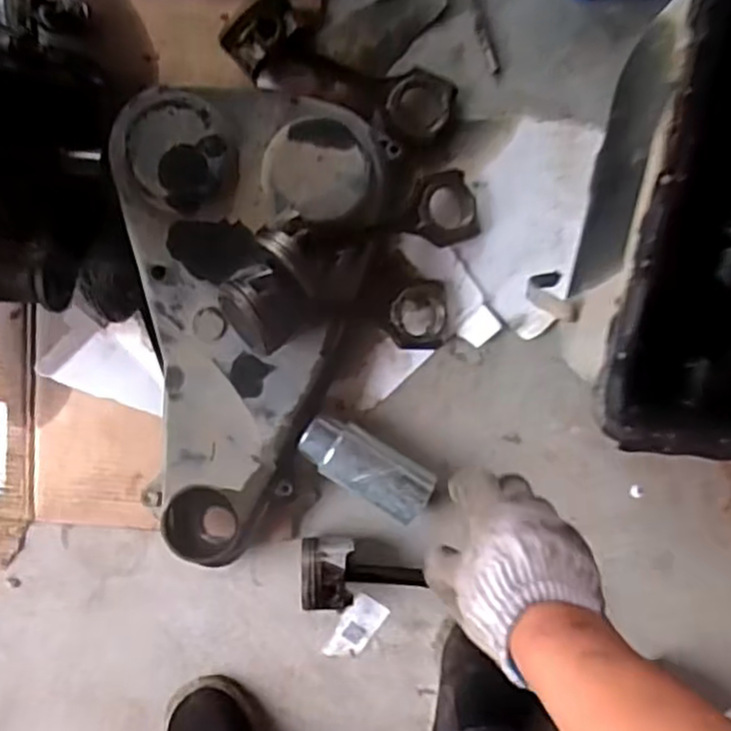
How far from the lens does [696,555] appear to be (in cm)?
72.8

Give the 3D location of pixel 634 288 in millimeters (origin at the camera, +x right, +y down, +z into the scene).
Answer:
(193, -56, 519)

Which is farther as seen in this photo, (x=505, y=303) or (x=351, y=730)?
(x=351, y=730)

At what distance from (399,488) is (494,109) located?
0.364 meters

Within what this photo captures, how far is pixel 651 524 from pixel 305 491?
1.138 feet

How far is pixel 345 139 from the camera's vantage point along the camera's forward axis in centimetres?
62.8

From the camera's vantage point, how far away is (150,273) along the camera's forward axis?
64.5 centimetres

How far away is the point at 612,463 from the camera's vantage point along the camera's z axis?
713 millimetres

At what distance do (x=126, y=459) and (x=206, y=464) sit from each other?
109mm

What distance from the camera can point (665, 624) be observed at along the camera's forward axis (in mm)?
727

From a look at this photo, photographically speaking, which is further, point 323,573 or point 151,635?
point 151,635

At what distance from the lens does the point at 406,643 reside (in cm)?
75.3

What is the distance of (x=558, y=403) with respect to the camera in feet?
2.311

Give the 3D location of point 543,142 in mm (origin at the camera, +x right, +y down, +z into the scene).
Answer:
(168, -210, 680)

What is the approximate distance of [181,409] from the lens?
0.670 m

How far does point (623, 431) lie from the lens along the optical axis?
0.547 meters

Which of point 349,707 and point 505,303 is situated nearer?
point 505,303

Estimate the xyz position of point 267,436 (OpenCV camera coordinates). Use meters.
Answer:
(-0.090, 0.066, 0.665)

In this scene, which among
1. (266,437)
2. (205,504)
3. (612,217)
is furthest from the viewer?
(205,504)

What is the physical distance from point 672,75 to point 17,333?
2.040 ft

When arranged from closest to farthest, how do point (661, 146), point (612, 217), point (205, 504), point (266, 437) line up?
point (661, 146) < point (612, 217) < point (266, 437) < point (205, 504)

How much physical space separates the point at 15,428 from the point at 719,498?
0.710 m

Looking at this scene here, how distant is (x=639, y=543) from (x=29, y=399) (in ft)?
2.062
